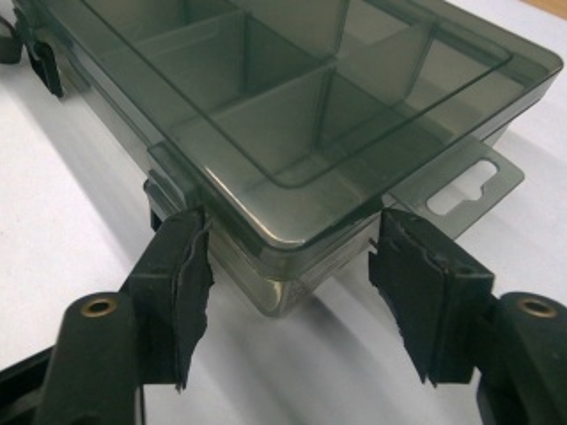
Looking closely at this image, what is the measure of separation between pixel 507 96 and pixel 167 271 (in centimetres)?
10.3

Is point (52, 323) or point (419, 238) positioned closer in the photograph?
point (419, 238)

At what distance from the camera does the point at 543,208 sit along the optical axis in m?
0.16

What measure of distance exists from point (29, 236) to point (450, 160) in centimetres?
13.6

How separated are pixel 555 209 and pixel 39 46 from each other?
0.731ft

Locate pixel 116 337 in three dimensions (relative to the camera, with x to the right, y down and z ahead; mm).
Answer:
(-25, 18, 55)

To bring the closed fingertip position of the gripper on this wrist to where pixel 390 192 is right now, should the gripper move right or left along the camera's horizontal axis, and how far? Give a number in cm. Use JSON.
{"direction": "right", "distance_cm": 2.2}

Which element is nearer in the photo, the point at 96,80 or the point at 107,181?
the point at 96,80

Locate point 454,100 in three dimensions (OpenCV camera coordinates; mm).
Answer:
(46, -30, 106)

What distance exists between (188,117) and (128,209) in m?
0.06

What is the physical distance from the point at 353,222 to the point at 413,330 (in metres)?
0.02

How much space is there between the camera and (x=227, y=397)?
0.10 meters

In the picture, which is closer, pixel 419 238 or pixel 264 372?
pixel 419 238

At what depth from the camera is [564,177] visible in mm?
174

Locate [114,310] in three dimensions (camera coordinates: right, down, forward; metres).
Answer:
(-0.027, 0.016, 0.060)

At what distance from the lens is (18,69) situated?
18.4 centimetres

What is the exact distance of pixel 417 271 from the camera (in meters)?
0.07

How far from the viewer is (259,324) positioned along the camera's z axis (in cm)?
11.9

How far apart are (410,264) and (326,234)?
0.70 inches

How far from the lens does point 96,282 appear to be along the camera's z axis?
12.1 centimetres

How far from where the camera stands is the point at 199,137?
0.286ft

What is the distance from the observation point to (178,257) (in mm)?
70

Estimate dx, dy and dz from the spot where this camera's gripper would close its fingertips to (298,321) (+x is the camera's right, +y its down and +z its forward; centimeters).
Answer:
(0.3, 2.8, 0.8)

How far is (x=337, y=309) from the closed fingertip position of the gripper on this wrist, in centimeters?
3.1

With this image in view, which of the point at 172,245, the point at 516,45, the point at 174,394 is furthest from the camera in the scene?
the point at 516,45

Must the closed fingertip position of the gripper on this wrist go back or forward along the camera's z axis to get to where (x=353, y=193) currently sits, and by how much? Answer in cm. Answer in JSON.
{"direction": "back", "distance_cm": 3.1}

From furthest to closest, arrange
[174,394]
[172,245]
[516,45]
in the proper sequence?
[516,45], [174,394], [172,245]
